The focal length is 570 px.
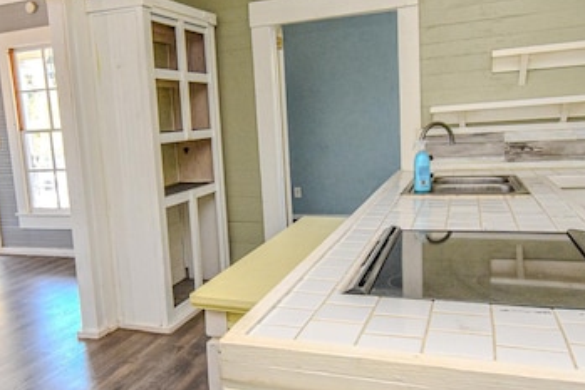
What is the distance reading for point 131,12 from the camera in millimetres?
3158

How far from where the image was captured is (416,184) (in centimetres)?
253

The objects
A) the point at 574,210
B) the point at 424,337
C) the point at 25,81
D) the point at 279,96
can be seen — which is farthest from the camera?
the point at 25,81

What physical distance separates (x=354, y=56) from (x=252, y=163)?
2.18 m

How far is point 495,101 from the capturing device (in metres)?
3.52

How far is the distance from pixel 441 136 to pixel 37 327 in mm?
2859

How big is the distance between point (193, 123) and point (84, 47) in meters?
1.01

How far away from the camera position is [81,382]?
274 centimetres

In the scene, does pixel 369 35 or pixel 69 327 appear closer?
pixel 69 327

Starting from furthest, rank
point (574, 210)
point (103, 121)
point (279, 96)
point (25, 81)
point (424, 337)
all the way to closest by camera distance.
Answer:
point (25, 81) → point (279, 96) → point (103, 121) → point (574, 210) → point (424, 337)

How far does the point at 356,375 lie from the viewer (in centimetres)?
85

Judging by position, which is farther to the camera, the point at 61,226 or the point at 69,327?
the point at 61,226

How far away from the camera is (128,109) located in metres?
3.25

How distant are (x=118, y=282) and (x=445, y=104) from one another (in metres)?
2.30

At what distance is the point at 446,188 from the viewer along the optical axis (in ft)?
8.85

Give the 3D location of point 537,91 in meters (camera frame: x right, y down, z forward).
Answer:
(1.39, -0.59, 3.47)

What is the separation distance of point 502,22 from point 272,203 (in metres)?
1.81

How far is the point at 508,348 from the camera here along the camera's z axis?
2.82 feet

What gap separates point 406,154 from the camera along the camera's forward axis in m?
3.69

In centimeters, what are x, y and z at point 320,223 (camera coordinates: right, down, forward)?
(13, 14, 269)

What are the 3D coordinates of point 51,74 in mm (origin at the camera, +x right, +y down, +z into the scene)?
(-2375, -1186, 5373)

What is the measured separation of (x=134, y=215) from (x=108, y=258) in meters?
0.33

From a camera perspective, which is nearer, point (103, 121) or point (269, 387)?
point (269, 387)
